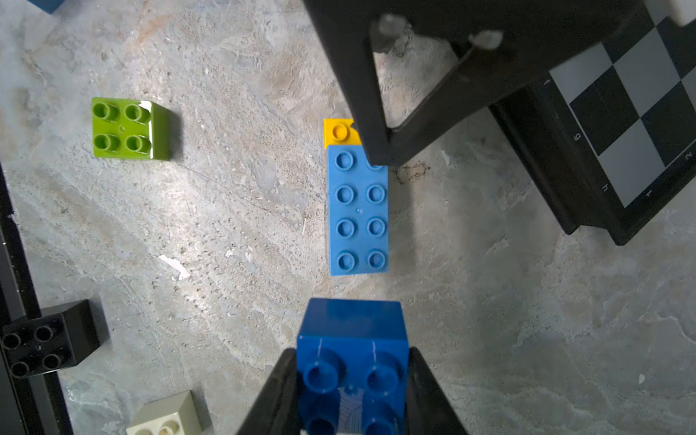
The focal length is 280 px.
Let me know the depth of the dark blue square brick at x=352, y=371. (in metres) The dark blue square brick at x=352, y=371 sits about 0.080 m away.
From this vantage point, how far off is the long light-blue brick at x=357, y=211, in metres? Maybe 0.142 m.
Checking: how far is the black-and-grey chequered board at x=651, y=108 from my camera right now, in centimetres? Looks like 18.8 cm.
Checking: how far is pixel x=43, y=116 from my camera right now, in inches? I'd say 6.5 in.
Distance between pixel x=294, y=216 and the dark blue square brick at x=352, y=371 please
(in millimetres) Just about 130 mm.
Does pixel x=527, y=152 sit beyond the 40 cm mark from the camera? no
